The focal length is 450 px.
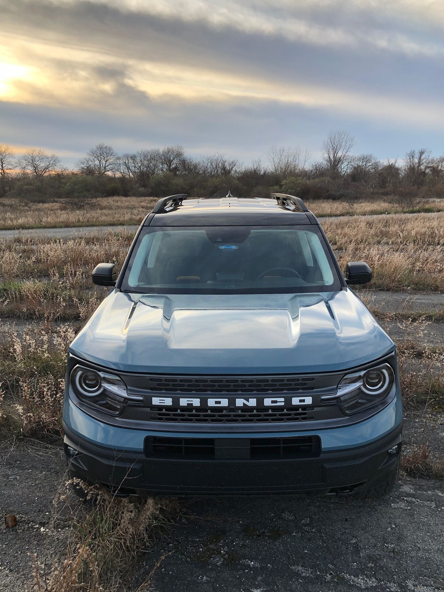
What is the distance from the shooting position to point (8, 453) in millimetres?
3457

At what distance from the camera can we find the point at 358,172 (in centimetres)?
6247

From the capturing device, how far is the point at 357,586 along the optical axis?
2198 mm

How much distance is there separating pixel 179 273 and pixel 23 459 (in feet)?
5.87

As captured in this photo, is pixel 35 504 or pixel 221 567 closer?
pixel 221 567

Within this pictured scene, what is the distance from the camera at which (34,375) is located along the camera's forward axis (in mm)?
4637

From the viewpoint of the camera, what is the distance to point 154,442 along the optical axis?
2145 mm

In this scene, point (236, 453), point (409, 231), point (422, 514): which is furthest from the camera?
point (409, 231)

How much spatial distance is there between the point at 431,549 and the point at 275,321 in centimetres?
147

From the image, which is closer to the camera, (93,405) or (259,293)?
(93,405)

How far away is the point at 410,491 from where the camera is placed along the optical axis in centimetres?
292

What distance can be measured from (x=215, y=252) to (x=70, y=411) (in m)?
1.78

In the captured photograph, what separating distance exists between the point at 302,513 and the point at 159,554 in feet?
2.86

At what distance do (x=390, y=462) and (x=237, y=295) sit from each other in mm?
1405

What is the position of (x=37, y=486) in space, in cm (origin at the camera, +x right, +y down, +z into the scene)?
(-123, 126, 305)

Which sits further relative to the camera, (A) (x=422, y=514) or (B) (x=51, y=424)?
(B) (x=51, y=424)

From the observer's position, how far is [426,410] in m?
3.97

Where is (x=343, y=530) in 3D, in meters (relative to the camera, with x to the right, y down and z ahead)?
(0.69, 1.33, 2.59)

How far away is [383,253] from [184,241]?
8282 mm

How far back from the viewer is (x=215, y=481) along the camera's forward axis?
209cm

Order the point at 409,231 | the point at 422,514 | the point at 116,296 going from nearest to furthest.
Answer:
the point at 422,514 → the point at 116,296 → the point at 409,231

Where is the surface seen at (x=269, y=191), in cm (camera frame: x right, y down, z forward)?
(555, -1216, 5230)

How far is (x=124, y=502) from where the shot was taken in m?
2.54
